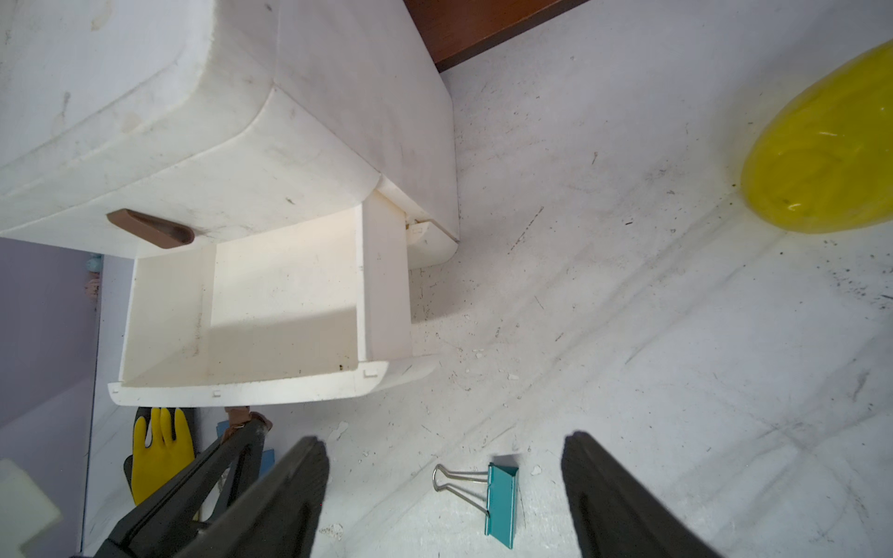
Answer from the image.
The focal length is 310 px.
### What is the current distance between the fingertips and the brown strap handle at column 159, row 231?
The separation between the fingertips and the brown strap handle at column 159, row 231 measures 8.2 in.

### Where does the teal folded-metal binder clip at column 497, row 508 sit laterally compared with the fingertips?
Compared with the fingertips, the teal folded-metal binder clip at column 497, row 508 sits off to the side by 1.9 in right.

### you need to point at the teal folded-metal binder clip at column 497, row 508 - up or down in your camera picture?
To be aimed dead at the teal folded-metal binder clip at column 497, row 508, I should move in my camera view down.

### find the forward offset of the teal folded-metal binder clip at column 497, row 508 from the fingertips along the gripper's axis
The approach-axis offset between the TCP and the teal folded-metal binder clip at column 497, row 508 is 3.6 in.

